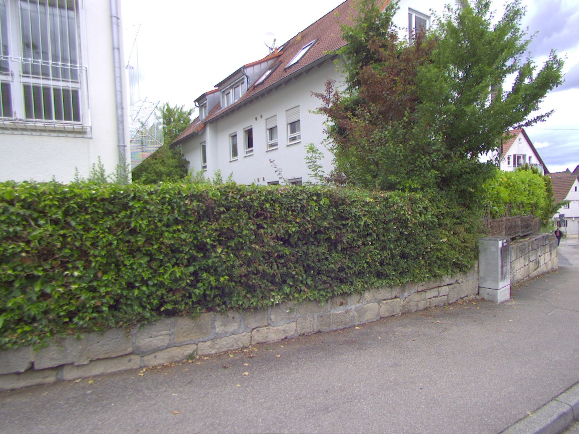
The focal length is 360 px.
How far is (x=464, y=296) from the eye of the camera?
6.23m

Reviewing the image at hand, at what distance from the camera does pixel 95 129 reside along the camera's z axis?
5.47 m

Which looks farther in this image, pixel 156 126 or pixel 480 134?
pixel 156 126

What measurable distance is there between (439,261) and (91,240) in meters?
4.91

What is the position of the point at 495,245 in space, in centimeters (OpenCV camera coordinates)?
(357, 48, 634)

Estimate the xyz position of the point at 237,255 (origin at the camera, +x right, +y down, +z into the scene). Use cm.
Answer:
(-51, 36, 352)

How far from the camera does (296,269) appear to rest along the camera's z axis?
13.5 feet

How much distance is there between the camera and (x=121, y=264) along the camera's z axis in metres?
2.93

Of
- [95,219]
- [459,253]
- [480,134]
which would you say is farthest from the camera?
[459,253]

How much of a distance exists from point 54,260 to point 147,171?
20.6m

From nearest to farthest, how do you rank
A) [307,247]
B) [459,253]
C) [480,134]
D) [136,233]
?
[136,233], [307,247], [480,134], [459,253]

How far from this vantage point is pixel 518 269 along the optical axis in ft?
29.6

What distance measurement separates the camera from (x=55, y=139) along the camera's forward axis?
5.17 m

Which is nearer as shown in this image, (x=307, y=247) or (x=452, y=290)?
(x=307, y=247)

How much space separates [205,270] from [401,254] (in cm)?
302

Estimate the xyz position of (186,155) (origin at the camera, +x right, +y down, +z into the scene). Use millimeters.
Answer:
(-6696, -3848, 22923)

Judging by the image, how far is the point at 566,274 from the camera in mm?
10877

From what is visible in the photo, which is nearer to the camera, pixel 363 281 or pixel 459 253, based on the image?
pixel 363 281

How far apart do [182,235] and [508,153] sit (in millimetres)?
45085

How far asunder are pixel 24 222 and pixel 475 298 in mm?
6598

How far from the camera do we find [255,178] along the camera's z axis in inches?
669

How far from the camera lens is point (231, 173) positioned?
19.0 meters

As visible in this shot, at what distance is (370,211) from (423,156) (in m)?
1.50
